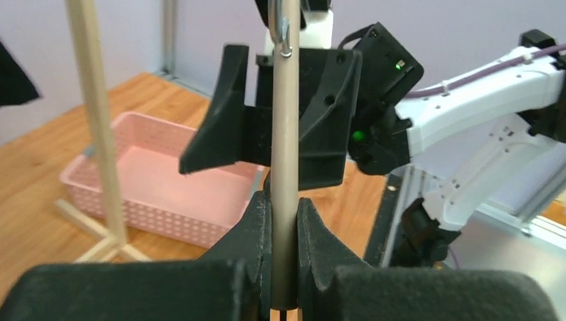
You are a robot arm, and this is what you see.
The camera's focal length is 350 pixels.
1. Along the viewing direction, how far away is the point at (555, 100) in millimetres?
386 mm
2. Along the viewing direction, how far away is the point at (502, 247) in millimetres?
744 mm
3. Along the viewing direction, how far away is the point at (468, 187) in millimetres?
506 mm
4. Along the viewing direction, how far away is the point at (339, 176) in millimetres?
267 mm
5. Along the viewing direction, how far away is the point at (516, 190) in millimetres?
799 mm
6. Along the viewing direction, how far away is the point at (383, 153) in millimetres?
380 mm
